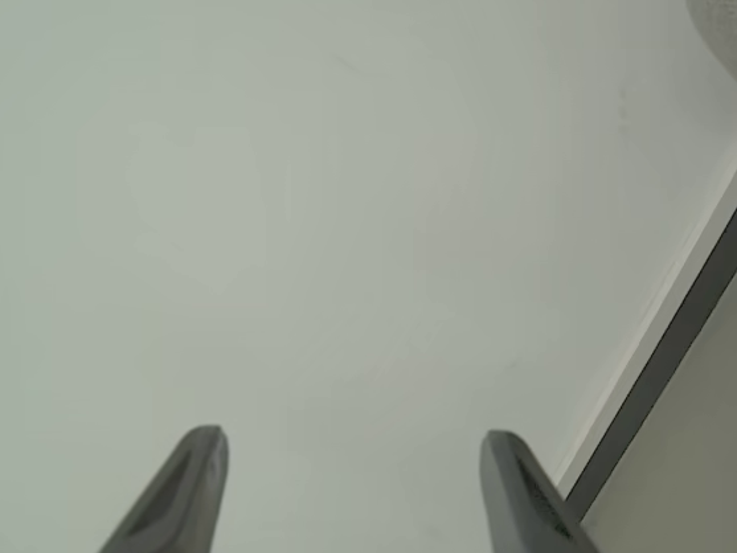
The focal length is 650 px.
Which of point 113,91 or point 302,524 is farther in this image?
point 302,524

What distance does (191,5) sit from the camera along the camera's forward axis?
0.608 m

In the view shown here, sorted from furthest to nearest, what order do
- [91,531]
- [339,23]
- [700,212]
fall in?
[91,531] → [700,212] → [339,23]

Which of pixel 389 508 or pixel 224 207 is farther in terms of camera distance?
pixel 389 508

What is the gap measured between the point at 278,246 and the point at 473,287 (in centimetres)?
21.3

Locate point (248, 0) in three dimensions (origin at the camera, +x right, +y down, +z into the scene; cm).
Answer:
(-10.4, -23.3, 61.0)

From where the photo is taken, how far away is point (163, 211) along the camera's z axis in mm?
670

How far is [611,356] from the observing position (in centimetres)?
76.3

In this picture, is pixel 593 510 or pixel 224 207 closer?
pixel 224 207

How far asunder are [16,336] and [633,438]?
0.742 m

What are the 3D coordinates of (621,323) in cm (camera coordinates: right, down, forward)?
(28.8, 5.4, 74.8)

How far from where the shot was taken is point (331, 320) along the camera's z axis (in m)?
0.724

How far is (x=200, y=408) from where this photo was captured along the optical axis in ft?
2.466

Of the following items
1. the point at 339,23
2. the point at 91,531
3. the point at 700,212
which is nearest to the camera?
the point at 339,23

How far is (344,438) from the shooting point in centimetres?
78.1

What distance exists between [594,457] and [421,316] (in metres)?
0.305

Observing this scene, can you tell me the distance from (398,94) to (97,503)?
0.612 m

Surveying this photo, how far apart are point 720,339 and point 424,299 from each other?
334 mm

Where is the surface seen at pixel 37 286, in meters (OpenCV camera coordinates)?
(-0.348, 0.010, 0.688)

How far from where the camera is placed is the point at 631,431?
797 millimetres

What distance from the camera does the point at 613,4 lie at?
630 millimetres

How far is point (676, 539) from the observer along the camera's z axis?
0.678 m

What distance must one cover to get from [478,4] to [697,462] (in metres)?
0.514
